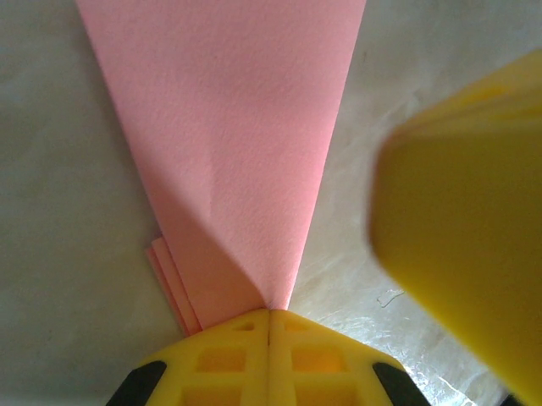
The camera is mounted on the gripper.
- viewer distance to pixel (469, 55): 11 cm
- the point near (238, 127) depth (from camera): 7 cm
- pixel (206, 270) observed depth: 7 cm
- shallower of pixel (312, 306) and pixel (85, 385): pixel (85, 385)
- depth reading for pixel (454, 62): 11 cm
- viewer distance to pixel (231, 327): 8 cm
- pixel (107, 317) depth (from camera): 7 cm
